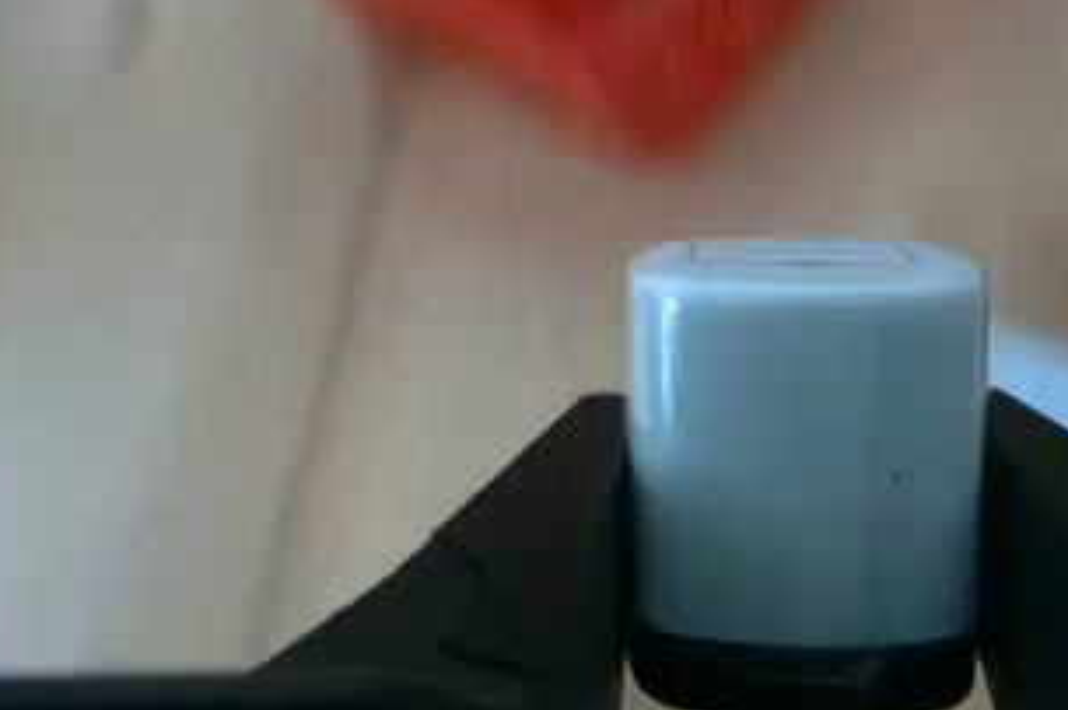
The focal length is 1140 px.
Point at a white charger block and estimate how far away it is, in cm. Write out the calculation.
Location: (803, 438)
Endpoints: (631, 478), (981, 485)
Size in the image = √((981 − 631)² + (485 − 478)²) = 350 px
True size ≈ 2.6 cm
Depth = focal length × true size ÷ size in the image = 1140 × 2.6 ÷ 350 = 8.5 cm
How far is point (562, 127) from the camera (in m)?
0.22
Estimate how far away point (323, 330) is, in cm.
21.1
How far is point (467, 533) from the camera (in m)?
0.07
